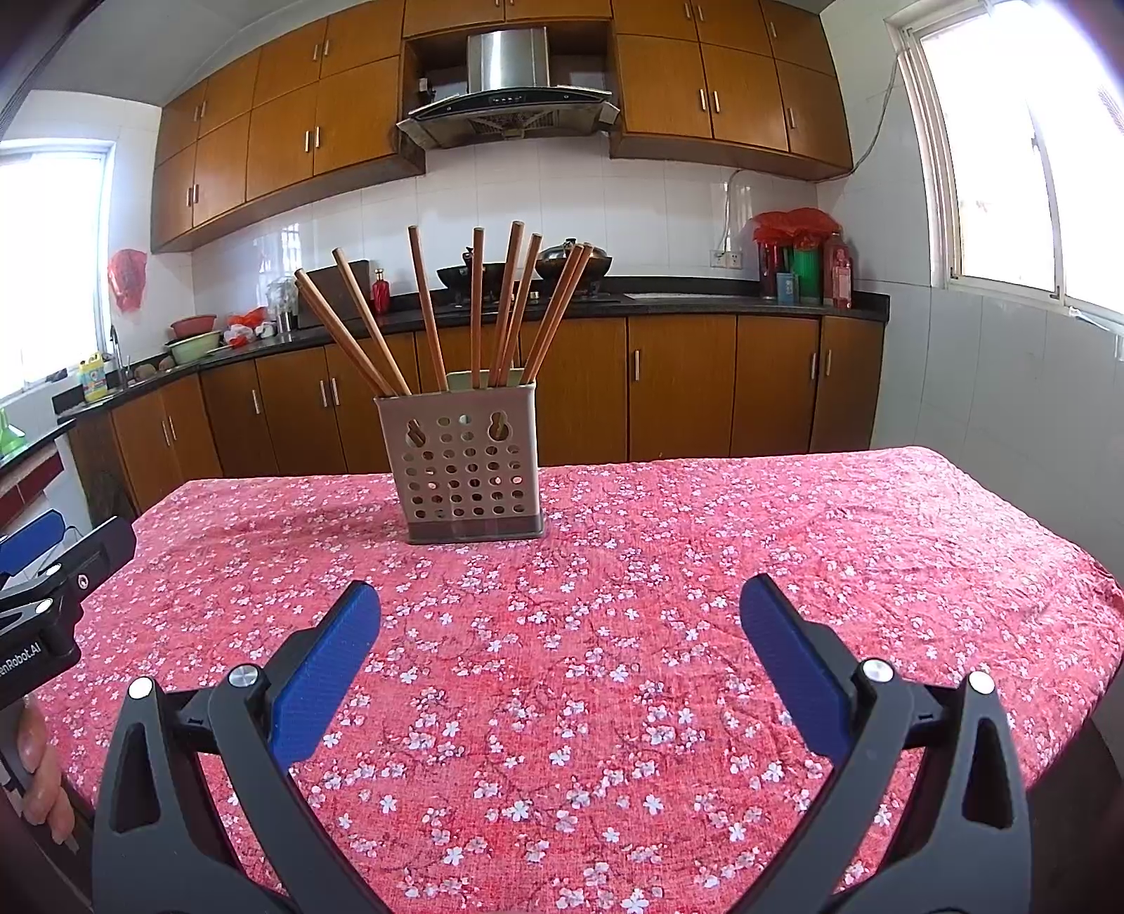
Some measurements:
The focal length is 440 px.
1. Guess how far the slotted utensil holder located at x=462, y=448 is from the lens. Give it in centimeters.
36.3 cm
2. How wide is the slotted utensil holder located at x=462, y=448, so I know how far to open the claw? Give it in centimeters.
13.1 cm
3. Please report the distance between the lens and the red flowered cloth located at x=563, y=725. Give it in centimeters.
21.4 cm
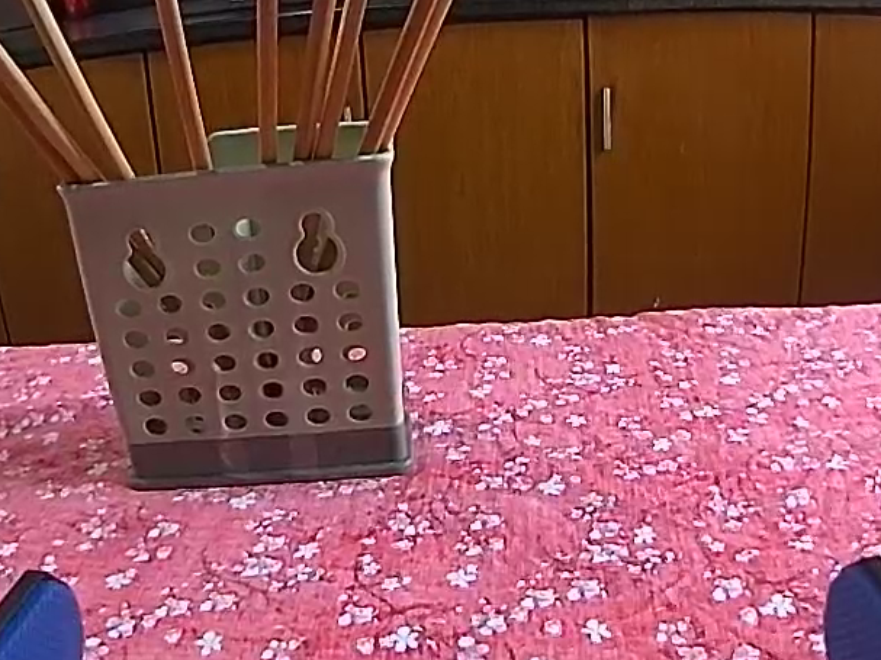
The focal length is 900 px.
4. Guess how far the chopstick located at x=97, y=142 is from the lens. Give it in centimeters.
32.8 cm
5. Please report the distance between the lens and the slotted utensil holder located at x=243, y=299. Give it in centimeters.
36.2 cm
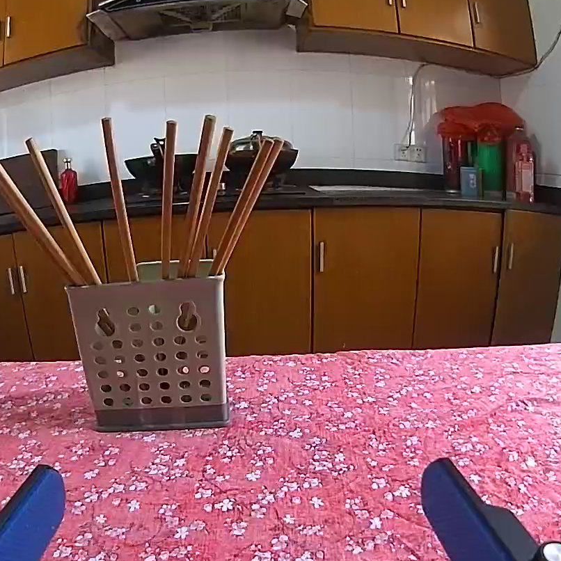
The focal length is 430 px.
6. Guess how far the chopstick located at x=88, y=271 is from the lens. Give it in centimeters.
34.3 cm
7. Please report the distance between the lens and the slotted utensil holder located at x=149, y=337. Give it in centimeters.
36.5 cm
